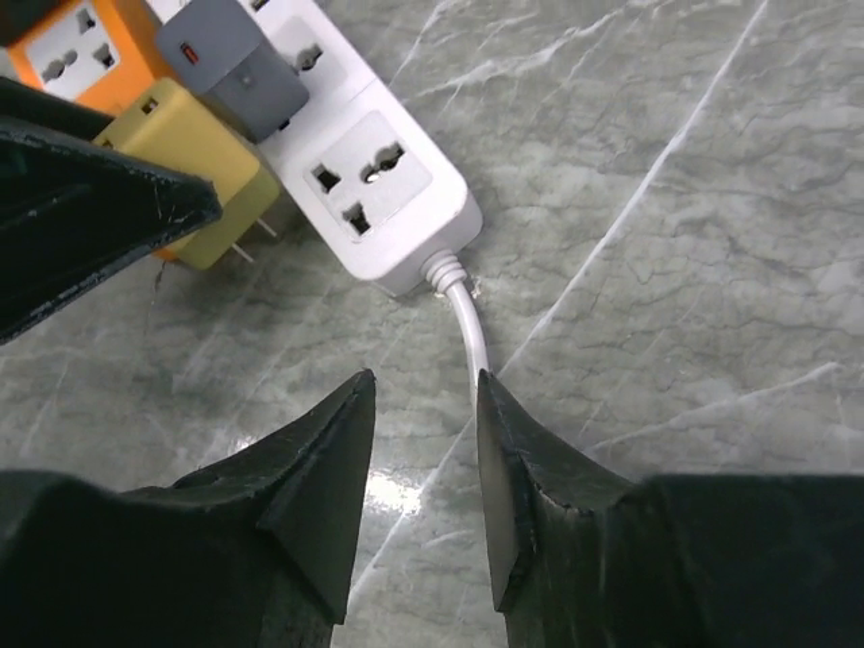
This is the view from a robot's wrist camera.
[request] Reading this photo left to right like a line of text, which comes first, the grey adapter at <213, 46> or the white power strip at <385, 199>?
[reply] the grey adapter
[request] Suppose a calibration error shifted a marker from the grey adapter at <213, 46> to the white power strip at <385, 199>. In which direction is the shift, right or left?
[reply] right
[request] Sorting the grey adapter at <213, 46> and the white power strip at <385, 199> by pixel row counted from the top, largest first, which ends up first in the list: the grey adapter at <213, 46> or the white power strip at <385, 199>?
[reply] the white power strip
